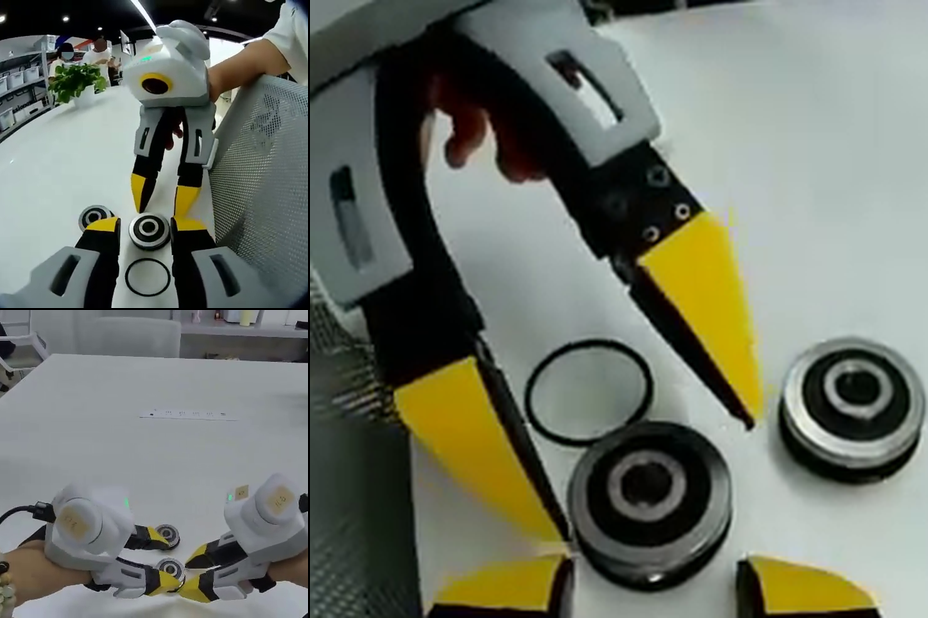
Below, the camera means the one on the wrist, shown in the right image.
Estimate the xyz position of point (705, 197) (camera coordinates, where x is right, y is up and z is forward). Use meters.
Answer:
(0.040, 0.052, 0.238)

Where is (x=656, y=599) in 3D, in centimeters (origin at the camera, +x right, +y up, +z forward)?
(0.8, -7.5, 12.0)

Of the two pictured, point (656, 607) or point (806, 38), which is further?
point (806, 38)

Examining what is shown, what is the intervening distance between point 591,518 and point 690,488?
2.6 cm

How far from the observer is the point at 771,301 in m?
0.19

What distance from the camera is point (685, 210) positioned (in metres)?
0.12

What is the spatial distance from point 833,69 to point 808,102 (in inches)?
2.77

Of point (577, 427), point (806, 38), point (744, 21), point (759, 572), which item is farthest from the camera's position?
point (744, 21)

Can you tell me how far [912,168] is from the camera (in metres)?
0.23

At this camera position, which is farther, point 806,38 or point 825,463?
point 806,38

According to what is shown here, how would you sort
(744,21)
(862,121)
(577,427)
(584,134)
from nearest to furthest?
(584,134)
(577,427)
(862,121)
(744,21)

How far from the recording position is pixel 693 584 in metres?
0.12

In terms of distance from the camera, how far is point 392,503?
16.3 centimetres

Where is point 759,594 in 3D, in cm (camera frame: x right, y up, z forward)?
(2.5, -5.2, 8.2)

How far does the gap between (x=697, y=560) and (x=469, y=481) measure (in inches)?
2.25

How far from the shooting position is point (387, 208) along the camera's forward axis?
0.11 meters

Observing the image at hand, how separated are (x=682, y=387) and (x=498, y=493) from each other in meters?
0.08

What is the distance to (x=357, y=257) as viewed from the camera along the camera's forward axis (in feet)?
0.36

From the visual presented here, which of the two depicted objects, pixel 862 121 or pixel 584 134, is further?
pixel 862 121

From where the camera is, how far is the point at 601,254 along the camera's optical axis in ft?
0.40

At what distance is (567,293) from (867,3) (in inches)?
22.10

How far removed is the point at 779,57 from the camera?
369mm
